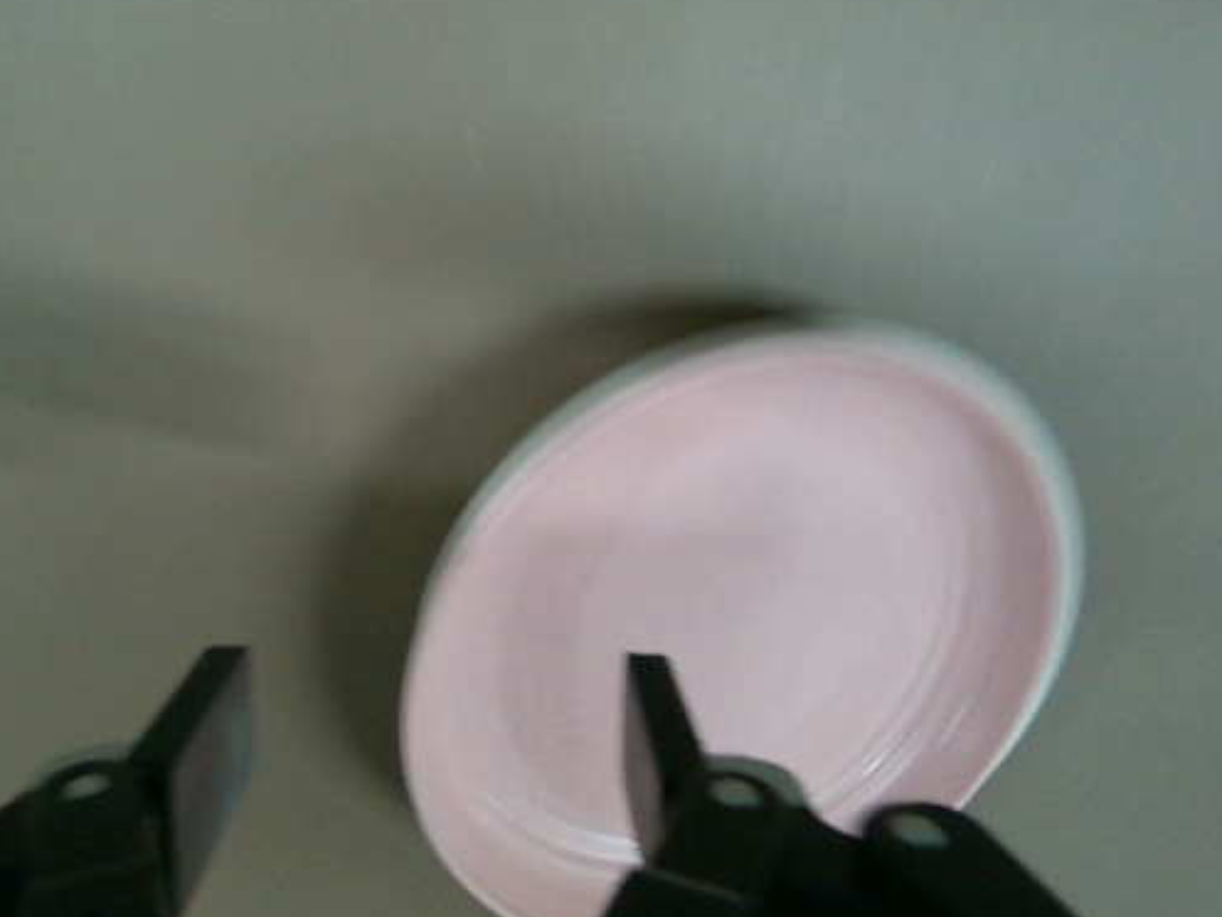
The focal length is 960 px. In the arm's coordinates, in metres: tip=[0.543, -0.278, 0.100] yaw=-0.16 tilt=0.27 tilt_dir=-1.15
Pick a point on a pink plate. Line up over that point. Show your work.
Pink plate: at (819, 516)
Spot straight below the gripper: (399, 486)
Error right in the picture ≈ 0.113 m
Error up in the picture ≈ -0.012 m
Picture right, in the arm's axes = (cos(yaw), sin(yaw)) = (cos(-0.16), sin(-0.16)) = (0.987, -0.159)
Picture up, in the arm's axes = (-sin(yaw), cos(yaw)) = (0.159, 0.987)
Move = error right × picture right + error up × picture up = 0.113 × (0.987, -0.159) + (-0.012) × (0.159, 0.987) = (0.110, -0.030) m
New position = tip + move = (0.543, -0.278) + (0.110, -0.030) = (0.653, -0.308) m
Distance to move = √(0.110² + (-0.030)²) = 0.114 m
Lined up before the move (within 0.02 m)? 0.114 ≥ 0.02, so no
